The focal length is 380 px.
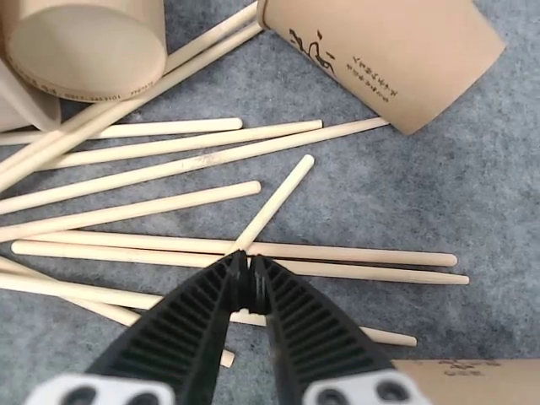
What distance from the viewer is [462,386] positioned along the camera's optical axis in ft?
0.35

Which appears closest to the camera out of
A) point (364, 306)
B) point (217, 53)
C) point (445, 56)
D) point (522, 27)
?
point (445, 56)

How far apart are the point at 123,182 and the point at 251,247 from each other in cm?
6.2

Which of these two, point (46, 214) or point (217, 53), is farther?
point (217, 53)

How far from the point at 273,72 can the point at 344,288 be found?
11.0cm

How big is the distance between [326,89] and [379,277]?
0.09m

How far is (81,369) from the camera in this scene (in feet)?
0.48

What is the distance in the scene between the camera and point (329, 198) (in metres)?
0.18

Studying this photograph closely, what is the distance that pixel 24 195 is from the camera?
0.16 m

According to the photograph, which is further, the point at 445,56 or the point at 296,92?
the point at 296,92

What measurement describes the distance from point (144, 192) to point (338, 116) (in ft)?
0.32

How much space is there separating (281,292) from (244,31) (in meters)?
0.14

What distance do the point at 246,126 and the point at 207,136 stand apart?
0.78 inches

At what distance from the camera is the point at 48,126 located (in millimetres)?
154

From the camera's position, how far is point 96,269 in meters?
0.16

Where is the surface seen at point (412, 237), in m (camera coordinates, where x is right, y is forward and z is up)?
(0.066, 0.175, -0.019)

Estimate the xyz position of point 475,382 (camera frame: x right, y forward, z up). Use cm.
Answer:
(6.0, 11.0, -5.4)

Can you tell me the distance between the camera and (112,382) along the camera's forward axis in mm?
75

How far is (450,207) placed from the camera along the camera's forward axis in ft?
0.59

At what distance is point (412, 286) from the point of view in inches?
6.64

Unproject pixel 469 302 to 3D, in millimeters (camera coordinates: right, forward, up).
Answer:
(89, 169, -47)

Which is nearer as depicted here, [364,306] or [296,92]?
[364,306]

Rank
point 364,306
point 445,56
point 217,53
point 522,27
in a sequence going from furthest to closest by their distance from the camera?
point 522,27, point 217,53, point 364,306, point 445,56
